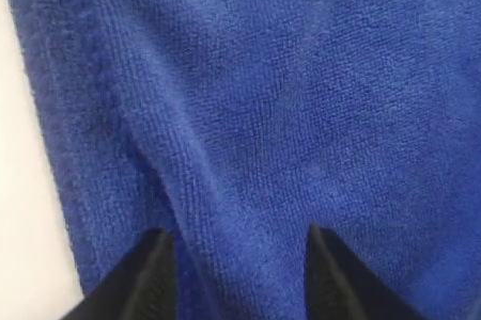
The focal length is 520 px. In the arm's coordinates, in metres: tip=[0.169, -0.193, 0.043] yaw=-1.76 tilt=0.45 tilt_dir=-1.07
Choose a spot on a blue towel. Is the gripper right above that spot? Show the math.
Blue towel: pixel (320, 54)
Where the gripper would land: (212, 242)
Error right in the picture ≈ 0.032 m
Error up in the picture ≈ 0.050 m
Picture right, in the arm's axes = (cos(yaw), sin(yaw)) = (cos(-1.76), sin(-1.76)) = (-0.188, -0.982)
Picture up, in the arm's axes = (-sin(yaw), cos(yaw)) = (0.982, -0.188)
Move = error right × picture right + error up × picture up = 0.032 × (-0.188, -0.982) + 0.050 × (0.982, -0.188) = (0.043, -0.041) m
Goal = tip + move = (0.169, -0.193) + (0.043, -0.041) = (0.212, -0.234) m
Distance to move = √(0.043² + (-0.041)²) = 0.059 m
Lined up (within 0.02 m)? 0.059 ≥ 0.02, so no
